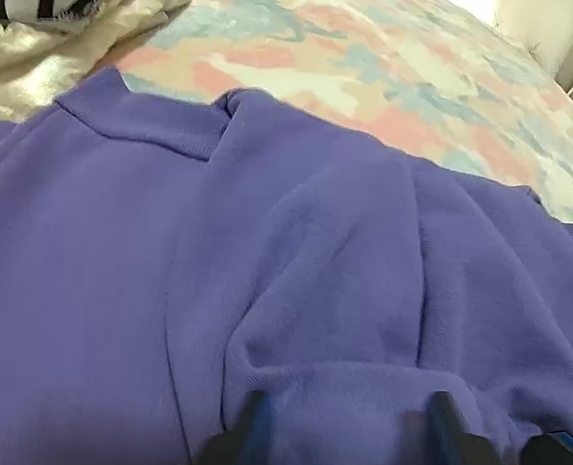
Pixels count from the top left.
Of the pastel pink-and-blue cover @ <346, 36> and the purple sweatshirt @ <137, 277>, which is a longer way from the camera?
pastel pink-and-blue cover
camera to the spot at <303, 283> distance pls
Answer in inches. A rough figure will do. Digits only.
6
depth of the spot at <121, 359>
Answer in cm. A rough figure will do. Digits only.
13
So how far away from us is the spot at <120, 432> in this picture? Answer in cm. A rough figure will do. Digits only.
12
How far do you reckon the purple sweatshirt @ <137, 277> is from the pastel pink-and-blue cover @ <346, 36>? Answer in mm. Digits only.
402
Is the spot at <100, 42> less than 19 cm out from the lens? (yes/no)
No.
